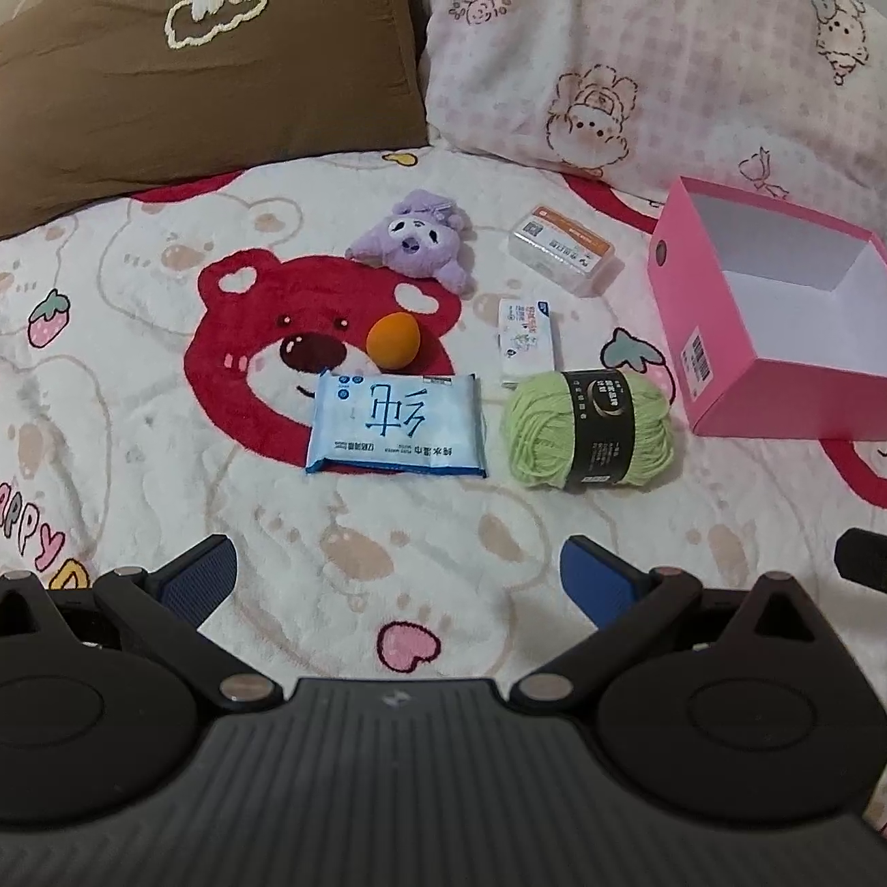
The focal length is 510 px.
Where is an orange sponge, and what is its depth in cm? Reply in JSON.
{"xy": [394, 340], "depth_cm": 38.2}
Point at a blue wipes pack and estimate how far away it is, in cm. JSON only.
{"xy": [398, 424], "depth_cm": 35.7}
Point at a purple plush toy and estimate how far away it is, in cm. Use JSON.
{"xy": [411, 241], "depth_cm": 42.6}
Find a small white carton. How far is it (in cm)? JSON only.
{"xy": [525, 336], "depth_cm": 39.4}
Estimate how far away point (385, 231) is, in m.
0.43
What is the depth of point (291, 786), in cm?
4.2
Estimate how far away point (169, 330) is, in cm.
42.4
